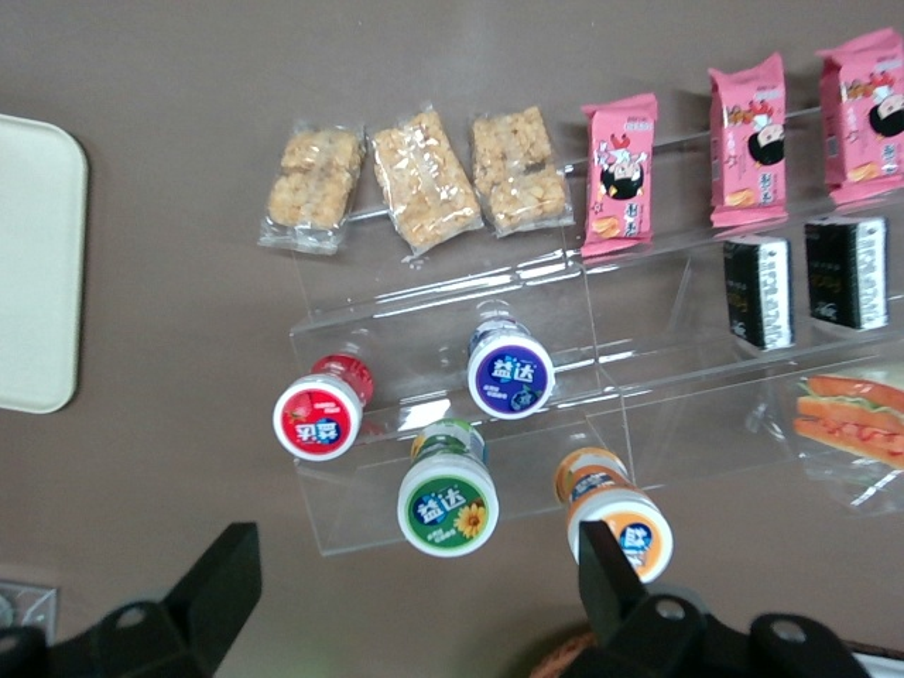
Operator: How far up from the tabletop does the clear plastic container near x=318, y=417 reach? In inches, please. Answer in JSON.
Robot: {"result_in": 6.7}
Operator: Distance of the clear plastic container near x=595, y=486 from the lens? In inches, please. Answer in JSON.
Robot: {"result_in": 12.7}
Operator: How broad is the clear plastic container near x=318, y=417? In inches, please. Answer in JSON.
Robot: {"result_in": 2.0}
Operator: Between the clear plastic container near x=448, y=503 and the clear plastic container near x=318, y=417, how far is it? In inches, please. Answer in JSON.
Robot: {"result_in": 4.2}
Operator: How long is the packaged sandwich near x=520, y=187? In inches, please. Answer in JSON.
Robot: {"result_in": 4.0}
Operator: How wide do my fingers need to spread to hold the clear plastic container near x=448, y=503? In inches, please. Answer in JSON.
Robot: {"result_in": 2.0}
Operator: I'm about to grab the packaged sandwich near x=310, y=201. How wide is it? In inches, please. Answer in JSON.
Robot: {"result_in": 2.6}
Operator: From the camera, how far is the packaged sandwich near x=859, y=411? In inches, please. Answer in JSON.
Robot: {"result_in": 13.0}
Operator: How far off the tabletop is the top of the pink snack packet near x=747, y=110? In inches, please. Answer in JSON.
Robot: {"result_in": 2.5}
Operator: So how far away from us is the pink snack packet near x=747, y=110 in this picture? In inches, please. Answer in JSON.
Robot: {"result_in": 16.3}
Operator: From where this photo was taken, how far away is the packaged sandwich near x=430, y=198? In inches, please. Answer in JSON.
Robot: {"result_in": 17.7}
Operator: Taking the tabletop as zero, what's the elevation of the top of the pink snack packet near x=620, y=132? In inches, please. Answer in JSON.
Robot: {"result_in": 2.5}
